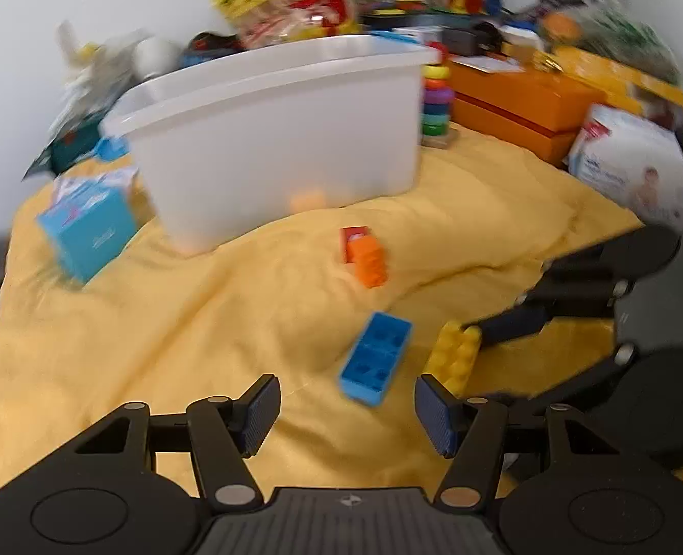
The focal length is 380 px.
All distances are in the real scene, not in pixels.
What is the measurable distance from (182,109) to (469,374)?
0.827ft

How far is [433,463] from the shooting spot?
0.17 meters

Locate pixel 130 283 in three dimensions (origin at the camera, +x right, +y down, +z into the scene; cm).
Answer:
(-18.1, 0.3, 29.2)

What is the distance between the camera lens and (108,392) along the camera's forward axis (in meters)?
0.21

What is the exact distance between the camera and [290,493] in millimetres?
59

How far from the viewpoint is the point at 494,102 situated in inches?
16.89

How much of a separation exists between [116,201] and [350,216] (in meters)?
0.23

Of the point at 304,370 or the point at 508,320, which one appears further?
the point at 304,370

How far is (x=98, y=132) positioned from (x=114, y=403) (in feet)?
1.67

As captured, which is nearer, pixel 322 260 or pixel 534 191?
pixel 322 260

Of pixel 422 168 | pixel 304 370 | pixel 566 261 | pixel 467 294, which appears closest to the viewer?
pixel 566 261

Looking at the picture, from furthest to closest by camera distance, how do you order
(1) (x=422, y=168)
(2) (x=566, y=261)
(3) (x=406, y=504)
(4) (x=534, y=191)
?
(1) (x=422, y=168), (4) (x=534, y=191), (2) (x=566, y=261), (3) (x=406, y=504)

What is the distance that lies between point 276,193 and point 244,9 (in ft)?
1.73

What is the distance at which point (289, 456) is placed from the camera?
0.18m

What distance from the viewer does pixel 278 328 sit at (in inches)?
9.95

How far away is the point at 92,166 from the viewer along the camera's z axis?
448 mm

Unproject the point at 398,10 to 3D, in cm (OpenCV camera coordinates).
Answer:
(9.9, -47.3, 54.7)

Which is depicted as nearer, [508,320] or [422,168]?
[508,320]

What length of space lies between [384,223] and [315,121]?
0.10 meters

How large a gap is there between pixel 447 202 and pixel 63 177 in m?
0.50

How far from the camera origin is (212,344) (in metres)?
0.24

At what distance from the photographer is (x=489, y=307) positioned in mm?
246

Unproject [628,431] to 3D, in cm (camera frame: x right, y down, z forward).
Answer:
(9.5, 5.0, 9.2)
